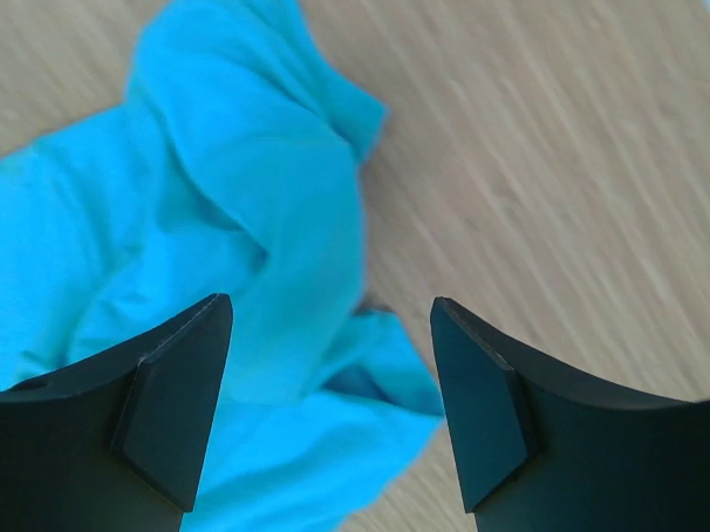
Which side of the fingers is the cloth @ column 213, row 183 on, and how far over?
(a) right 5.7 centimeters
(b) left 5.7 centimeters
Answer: b
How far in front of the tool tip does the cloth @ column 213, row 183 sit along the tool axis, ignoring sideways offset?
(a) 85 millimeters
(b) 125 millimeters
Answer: a
